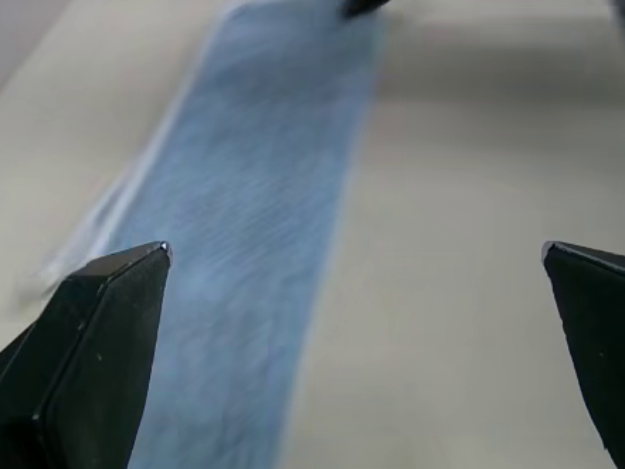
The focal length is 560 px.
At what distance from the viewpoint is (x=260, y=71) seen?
0.33m

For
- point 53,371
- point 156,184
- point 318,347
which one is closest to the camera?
point 53,371

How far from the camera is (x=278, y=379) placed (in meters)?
0.20

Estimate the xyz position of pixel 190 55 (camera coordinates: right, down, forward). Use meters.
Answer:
(-0.075, -0.110, 0.346)

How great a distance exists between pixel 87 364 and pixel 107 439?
0.01m

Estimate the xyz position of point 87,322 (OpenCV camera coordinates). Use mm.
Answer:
(-28, 11, 69)

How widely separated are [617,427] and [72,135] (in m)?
0.30

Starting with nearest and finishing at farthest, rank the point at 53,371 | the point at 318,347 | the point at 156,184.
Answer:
1. the point at 53,371
2. the point at 318,347
3. the point at 156,184

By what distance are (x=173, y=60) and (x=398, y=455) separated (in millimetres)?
268

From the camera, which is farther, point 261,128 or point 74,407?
point 261,128

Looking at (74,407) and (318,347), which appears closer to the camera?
(74,407)

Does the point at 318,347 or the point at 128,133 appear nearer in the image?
the point at 318,347

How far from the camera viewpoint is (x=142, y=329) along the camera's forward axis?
0.09 meters

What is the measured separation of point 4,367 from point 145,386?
2.8cm

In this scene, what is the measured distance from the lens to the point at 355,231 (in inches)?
9.71

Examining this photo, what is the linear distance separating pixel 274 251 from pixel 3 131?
0.19 metres

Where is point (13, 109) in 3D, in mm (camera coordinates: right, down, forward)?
(-180, -75, 335)

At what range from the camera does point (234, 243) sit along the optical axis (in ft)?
0.80

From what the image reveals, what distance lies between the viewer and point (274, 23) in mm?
359

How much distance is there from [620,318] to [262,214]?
0.612ft

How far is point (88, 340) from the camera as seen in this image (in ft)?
0.22

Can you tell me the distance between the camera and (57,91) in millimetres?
341

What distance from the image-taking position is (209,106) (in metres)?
0.31
